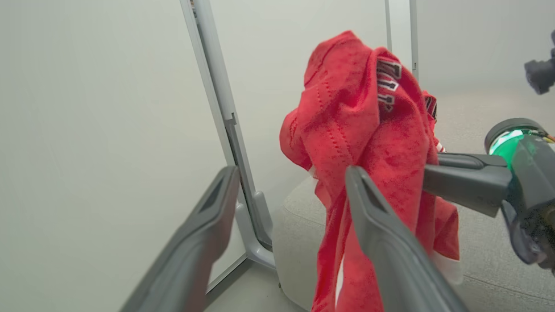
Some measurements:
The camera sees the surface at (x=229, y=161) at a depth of 79.3 centimeters.
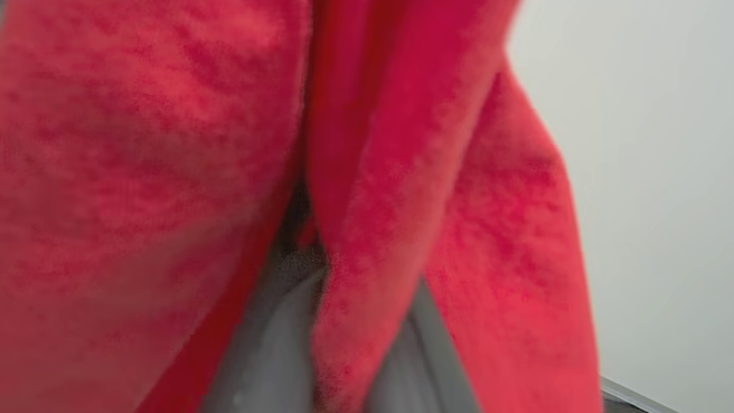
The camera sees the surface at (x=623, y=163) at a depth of 60.9 centimeters.
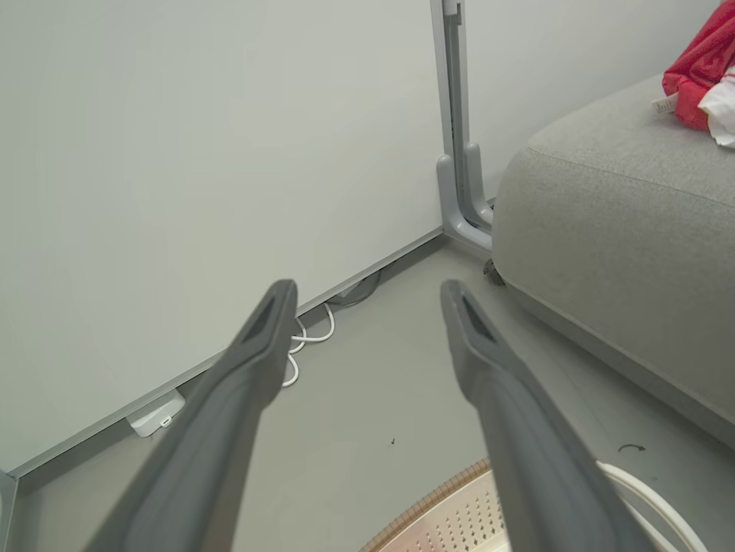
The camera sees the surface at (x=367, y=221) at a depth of 73.6 centimeters.
